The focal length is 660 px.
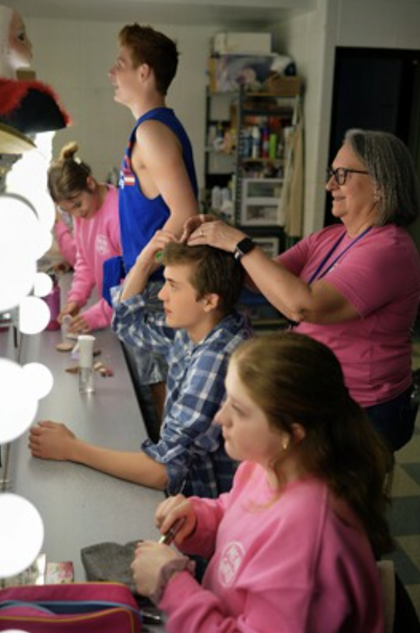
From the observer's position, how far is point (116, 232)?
108 inches

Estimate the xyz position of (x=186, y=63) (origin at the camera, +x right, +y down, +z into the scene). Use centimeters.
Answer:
(-22, -232, 606)

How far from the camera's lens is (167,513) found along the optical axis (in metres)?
1.20

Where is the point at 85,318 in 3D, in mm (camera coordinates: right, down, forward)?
(-481, 9, 2562)

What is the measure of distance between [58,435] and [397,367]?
89 centimetres

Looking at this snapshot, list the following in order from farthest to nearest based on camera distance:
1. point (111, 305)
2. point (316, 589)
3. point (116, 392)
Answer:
1. point (111, 305)
2. point (116, 392)
3. point (316, 589)

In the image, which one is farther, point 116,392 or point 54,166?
point 54,166

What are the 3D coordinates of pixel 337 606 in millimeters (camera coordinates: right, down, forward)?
(176, 400, 910)

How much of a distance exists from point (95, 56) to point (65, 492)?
208 inches

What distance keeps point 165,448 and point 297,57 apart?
4588 millimetres

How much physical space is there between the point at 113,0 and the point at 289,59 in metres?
1.44

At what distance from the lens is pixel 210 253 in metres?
1.60

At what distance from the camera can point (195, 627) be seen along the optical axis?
3.18ft

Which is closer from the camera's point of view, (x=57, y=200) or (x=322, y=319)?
(x=322, y=319)

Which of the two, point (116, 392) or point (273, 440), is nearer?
point (273, 440)

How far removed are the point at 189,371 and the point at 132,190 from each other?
89 centimetres

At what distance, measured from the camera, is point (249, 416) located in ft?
3.35

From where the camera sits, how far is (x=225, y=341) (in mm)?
1524

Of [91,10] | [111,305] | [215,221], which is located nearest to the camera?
[215,221]

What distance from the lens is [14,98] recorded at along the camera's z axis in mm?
1270

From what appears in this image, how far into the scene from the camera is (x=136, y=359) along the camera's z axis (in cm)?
226

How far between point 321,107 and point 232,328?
3723mm

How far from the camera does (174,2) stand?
187 inches
